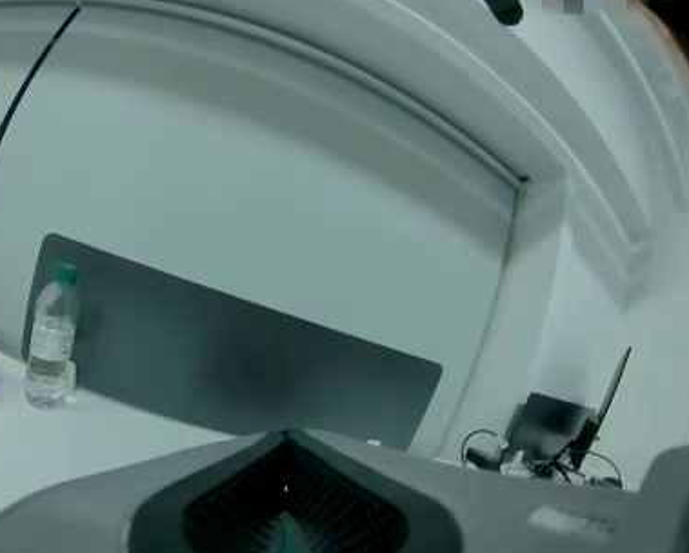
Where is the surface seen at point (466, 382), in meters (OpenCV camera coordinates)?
(0.475, 0.395, 0.987)

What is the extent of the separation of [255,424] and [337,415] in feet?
0.525

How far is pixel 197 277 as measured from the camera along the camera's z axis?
2.104 feet

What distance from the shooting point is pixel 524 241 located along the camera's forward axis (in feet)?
3.329

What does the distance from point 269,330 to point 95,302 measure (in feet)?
0.986

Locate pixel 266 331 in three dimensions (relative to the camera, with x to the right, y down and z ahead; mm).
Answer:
(-130, 94, 441)

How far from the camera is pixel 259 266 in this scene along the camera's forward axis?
703mm

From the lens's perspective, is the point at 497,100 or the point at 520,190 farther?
the point at 520,190

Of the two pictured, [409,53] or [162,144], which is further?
[409,53]

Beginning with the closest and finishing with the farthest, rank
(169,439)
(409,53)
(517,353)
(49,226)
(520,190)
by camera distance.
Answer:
1. (169,439)
2. (49,226)
3. (409,53)
4. (517,353)
5. (520,190)

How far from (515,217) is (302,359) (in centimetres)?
107.5

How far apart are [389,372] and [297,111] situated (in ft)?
2.444

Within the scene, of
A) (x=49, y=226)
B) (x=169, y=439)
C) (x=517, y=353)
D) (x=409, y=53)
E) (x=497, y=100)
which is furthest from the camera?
(x=517, y=353)

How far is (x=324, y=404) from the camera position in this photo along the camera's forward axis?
1.602ft

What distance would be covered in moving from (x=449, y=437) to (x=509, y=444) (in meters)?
0.242

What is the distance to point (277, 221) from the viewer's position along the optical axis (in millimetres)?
722

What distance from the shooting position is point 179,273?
0.623 metres

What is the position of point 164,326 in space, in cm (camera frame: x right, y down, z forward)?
(-28.8, 7.9, 37.6)

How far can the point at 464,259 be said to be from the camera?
972mm

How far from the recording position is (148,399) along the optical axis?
14.43 inches

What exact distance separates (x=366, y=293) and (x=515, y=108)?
800 millimetres

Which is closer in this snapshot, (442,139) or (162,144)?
(162,144)

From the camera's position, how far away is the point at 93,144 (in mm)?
521
